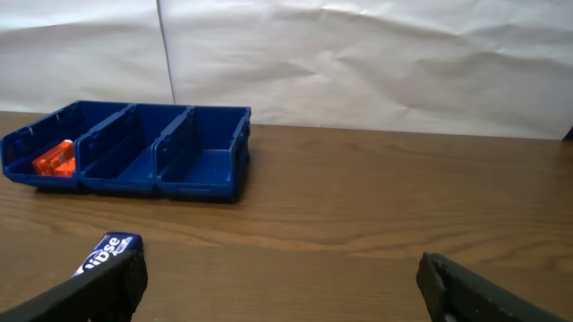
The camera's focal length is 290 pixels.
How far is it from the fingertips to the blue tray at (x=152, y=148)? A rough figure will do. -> Roughly 31 cm
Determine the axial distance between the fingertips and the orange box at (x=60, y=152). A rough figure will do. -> Roughly 29 cm
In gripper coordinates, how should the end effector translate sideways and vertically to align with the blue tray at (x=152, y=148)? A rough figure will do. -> Left 17 cm, down 8 cm
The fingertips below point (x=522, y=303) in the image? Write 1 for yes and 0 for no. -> 0
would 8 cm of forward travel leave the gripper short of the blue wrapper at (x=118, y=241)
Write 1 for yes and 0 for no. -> 1
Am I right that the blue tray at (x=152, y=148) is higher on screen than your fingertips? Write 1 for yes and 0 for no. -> 1
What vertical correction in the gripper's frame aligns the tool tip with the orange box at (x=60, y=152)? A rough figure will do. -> Down 11 cm
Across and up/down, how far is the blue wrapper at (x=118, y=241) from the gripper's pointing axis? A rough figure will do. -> Left 17 cm, down 13 cm
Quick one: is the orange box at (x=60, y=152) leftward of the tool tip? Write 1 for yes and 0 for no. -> 1
